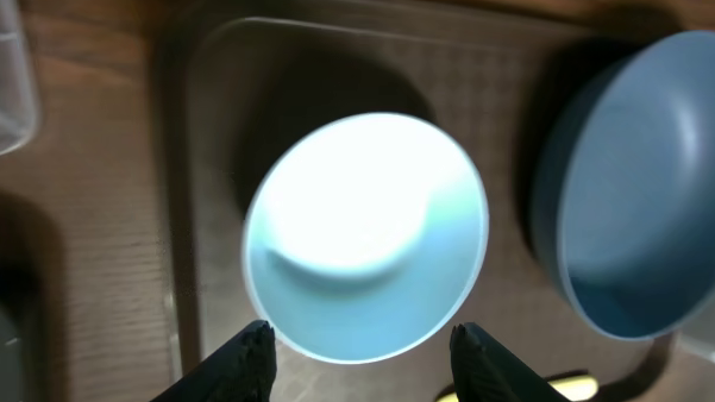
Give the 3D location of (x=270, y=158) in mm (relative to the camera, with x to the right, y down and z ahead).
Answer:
(-45, -22, 201)

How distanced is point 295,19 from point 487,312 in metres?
0.225

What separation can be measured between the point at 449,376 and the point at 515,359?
22.7 cm

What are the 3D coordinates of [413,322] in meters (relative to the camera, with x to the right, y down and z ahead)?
(0.030, 0.064, 0.203)

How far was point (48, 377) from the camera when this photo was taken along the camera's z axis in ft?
0.613

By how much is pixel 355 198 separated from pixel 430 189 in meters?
0.043

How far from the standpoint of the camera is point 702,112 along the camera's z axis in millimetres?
278

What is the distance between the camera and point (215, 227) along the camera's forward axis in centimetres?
19.8

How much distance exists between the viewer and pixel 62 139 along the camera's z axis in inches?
6.70

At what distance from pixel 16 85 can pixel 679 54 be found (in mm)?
359

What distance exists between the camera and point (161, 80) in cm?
17.8

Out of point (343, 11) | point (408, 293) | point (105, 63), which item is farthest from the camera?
point (408, 293)

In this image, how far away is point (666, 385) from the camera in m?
0.377

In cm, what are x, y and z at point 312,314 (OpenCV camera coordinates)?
(-2.3, 5.9, 20.0)

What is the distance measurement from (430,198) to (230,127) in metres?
0.114

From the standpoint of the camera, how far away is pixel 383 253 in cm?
22.9

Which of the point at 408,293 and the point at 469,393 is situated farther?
the point at 408,293

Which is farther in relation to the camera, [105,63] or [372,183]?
[372,183]

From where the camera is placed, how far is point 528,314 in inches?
11.36

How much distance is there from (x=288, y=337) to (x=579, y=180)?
9.22 inches

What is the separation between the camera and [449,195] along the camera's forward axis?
20.7cm

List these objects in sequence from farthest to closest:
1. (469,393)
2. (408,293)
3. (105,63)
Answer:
(408,293), (105,63), (469,393)

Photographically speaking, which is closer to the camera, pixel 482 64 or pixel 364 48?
pixel 364 48
